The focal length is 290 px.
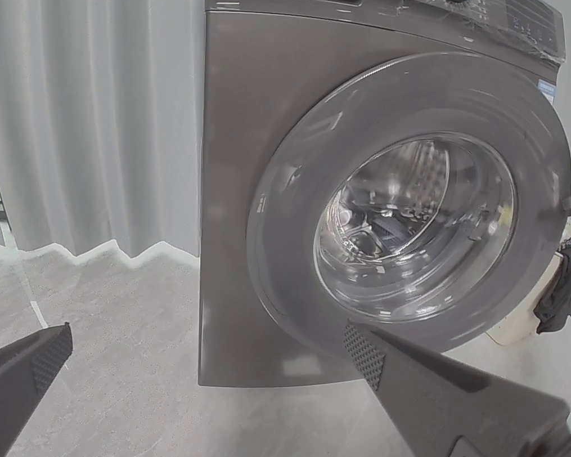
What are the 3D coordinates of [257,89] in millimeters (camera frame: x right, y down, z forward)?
(-26, -150, 297)

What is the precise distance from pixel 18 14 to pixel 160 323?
0.969 metres

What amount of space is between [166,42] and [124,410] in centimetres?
88.3

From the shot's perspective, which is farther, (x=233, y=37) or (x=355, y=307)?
(x=355, y=307)

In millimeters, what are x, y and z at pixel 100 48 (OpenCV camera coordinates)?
(-459, -466, 561)

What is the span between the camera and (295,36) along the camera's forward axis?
273mm

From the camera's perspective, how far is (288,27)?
26.6cm

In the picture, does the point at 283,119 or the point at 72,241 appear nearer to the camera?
the point at 283,119

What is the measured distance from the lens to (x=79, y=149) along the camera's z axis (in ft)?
2.297

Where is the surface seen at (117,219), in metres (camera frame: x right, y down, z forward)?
(-0.524, -0.016, 0.826)

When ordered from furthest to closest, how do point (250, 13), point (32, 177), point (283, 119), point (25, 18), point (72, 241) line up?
1. point (72, 241)
2. point (32, 177)
3. point (25, 18)
4. point (283, 119)
5. point (250, 13)

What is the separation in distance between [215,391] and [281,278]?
1.276 ft

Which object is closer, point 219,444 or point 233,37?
point 233,37

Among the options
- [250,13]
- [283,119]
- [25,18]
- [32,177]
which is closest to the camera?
[250,13]

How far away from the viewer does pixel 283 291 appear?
42.9 centimetres

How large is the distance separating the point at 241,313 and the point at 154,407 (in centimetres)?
32.6

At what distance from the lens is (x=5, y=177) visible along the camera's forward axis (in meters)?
0.627

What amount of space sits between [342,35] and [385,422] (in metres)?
0.753

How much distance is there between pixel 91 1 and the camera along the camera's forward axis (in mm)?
496

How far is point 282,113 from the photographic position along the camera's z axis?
0.319 m

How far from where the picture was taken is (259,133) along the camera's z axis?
326mm

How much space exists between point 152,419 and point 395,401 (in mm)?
638

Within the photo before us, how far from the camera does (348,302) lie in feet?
1.666
